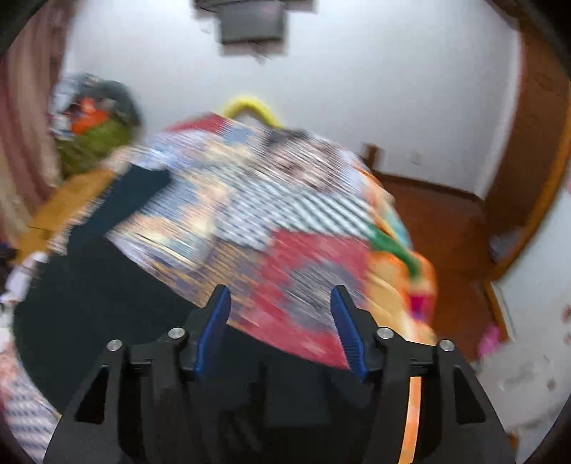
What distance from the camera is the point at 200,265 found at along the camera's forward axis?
12.67 inches

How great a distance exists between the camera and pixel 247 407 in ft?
0.602

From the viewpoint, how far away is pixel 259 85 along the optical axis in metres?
1.162

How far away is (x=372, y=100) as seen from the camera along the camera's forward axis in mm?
1157

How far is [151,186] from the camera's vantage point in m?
0.508

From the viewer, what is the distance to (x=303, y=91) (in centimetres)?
117.7

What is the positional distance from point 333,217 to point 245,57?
1279mm

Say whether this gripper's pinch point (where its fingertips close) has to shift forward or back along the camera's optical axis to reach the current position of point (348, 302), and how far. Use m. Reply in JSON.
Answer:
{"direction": "back", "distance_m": 0.033}

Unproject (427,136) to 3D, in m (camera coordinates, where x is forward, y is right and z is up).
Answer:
(1.253, 1.118, 0.757)

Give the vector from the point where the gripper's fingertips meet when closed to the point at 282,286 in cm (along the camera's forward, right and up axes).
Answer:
(19.4, 0.4, -3.6)

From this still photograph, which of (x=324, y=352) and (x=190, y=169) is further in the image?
(x=190, y=169)

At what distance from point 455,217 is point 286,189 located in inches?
66.08

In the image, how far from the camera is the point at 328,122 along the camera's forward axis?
1.316 m

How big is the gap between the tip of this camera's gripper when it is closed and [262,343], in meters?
0.145

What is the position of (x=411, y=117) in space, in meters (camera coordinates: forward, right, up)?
(1.183, 0.939, 0.840)

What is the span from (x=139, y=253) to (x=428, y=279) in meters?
0.477

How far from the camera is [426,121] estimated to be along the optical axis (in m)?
1.172

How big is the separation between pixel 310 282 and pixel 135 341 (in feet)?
0.834

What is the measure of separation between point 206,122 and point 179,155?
0.619 feet

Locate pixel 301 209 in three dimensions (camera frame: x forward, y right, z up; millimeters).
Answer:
(416, 43, 52)

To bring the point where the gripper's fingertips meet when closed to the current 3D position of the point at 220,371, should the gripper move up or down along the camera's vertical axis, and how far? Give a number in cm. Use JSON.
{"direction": "down", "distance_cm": 11.0}

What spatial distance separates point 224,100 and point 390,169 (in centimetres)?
132.5

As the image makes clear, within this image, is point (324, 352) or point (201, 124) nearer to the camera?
point (324, 352)

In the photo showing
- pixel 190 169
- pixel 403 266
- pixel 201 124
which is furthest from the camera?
pixel 201 124

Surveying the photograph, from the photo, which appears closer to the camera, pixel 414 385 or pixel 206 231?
pixel 414 385

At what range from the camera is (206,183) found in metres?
0.445

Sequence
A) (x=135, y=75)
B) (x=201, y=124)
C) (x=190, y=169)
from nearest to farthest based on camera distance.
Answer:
1. (x=190, y=169)
2. (x=201, y=124)
3. (x=135, y=75)
